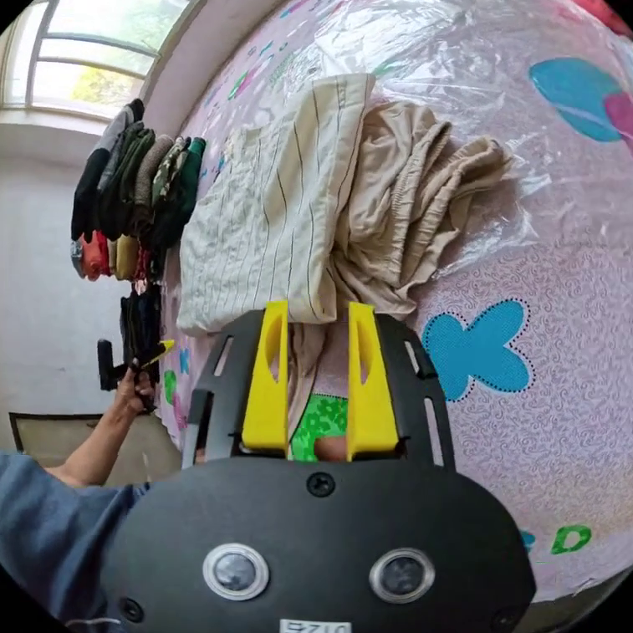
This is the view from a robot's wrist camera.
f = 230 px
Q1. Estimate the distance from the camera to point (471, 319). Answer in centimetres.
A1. The picture puts point (471, 319) at a depth of 21.7 cm.

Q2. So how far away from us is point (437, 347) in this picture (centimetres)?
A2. Looking through the camera, point (437, 347) is about 24.1 cm away.

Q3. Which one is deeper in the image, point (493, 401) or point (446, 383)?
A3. Out of point (446, 383) and point (493, 401), the one further from the camera is point (446, 383).

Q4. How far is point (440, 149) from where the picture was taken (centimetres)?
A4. The camera sees point (440, 149) at a depth of 20.9 cm.

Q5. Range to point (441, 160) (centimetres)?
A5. Point (441, 160) appears at a camera distance of 22.0 cm.

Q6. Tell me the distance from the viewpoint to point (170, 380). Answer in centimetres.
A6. The distance between the camera and point (170, 380) comes out to 96.6 cm.

